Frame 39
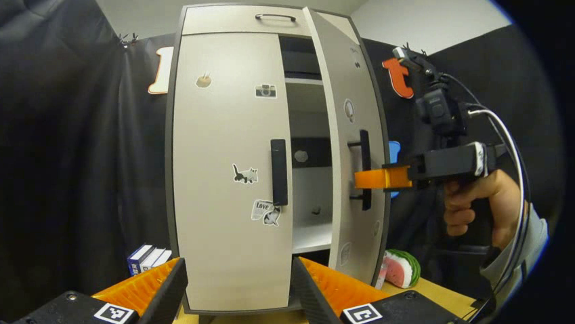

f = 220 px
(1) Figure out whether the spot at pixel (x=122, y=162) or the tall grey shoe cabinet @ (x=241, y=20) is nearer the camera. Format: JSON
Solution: {"result": "tall grey shoe cabinet @ (x=241, y=20)"}
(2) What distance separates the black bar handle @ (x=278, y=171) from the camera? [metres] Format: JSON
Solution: {"result_m": 0.408}
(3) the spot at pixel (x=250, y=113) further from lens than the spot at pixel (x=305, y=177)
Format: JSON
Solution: {"result": false}
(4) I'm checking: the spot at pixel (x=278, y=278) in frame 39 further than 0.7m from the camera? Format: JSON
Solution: {"result": false}
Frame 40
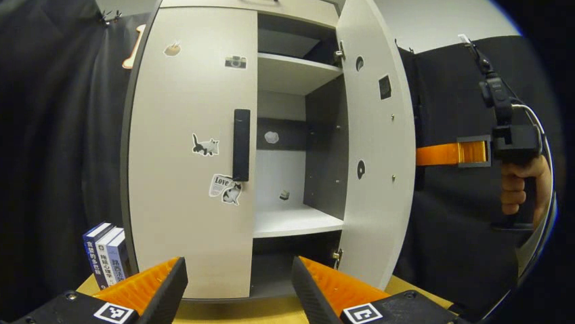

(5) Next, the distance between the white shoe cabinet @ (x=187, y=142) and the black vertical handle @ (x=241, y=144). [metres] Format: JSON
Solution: {"result_m": 0.101}
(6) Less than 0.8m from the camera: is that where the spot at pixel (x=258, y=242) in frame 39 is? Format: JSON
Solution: {"result": true}
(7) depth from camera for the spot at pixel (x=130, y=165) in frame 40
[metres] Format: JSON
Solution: {"result_m": 0.319}
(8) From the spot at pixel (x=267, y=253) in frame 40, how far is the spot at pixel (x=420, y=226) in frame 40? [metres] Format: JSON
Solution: {"result_m": 0.900}
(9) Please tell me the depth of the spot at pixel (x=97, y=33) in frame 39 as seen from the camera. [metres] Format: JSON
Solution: {"result_m": 0.438}
